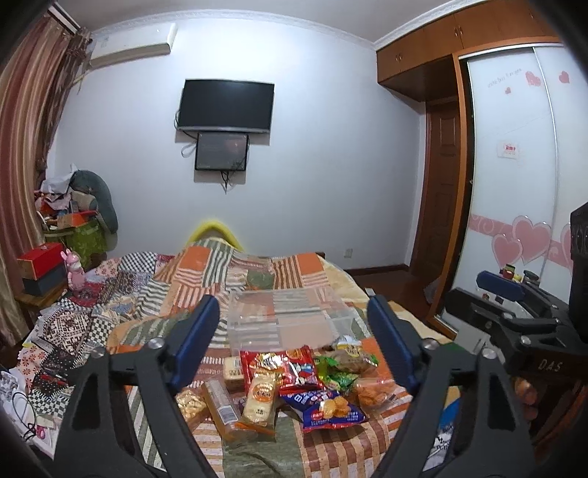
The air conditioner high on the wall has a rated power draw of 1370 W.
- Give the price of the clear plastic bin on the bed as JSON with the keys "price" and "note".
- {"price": null, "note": "The price can't be told from the photo."}
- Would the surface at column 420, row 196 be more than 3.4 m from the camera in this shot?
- no
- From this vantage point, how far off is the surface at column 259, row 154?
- about 1.71 m
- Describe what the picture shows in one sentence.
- A gripper reaches toward a group of packaged snacks and a clear plastic bin on a patterned bed, in a room with wall-mounted screens and a wardrobe with pink hearts on it.
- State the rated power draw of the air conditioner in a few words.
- 1370 W.
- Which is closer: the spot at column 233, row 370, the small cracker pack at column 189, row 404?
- the small cracker pack
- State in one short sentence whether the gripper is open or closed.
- The gripper is open.
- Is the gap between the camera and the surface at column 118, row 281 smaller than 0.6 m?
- no
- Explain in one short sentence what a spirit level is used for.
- A spirit level is used to check whether a surface is perfectly horizontal or vertical.
